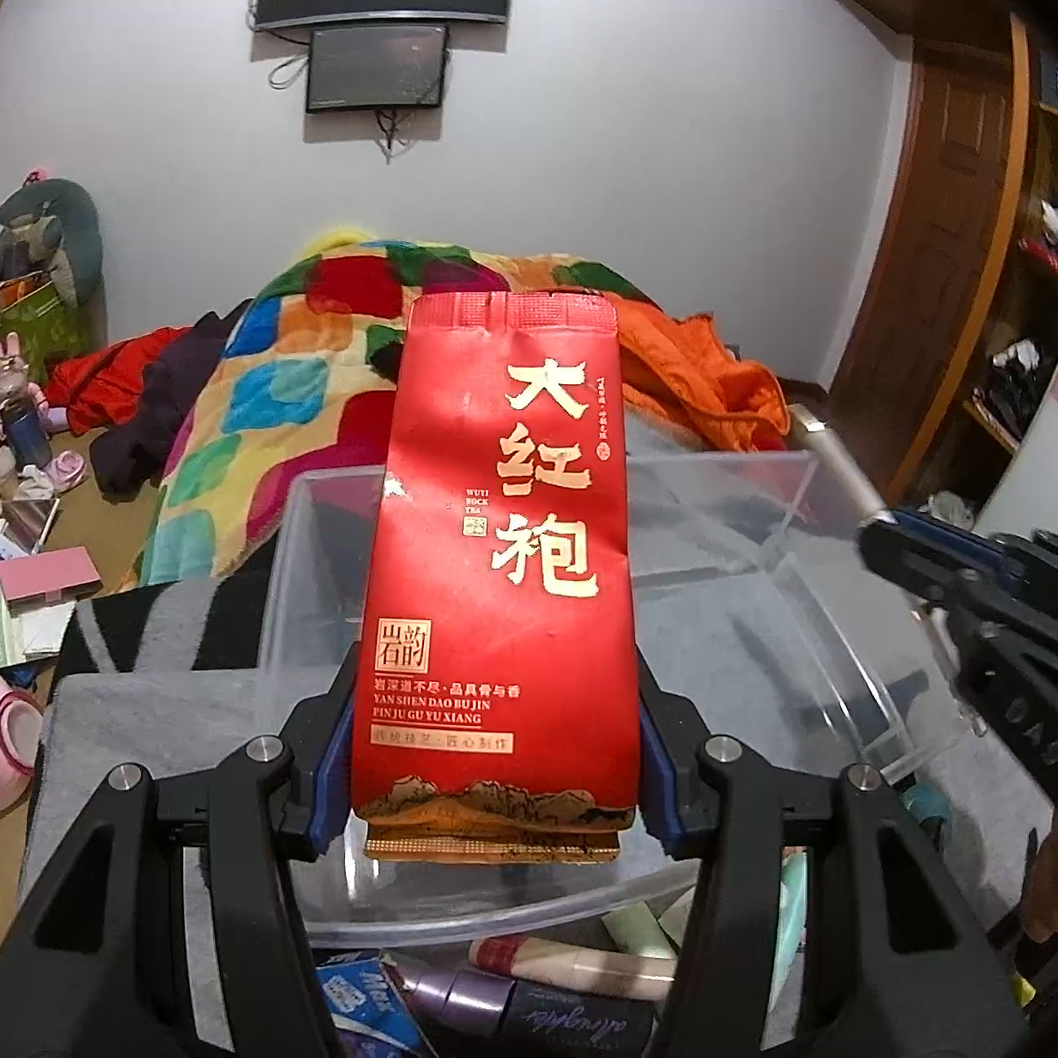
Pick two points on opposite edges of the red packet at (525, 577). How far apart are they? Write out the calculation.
Physical size ≈ 5.1 cm
Edge pixels: (369, 577), (628, 577)
Size in pixels = 628 - 369 = 259 px
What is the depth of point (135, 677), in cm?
17.2
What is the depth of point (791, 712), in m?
0.196
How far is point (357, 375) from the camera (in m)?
0.586
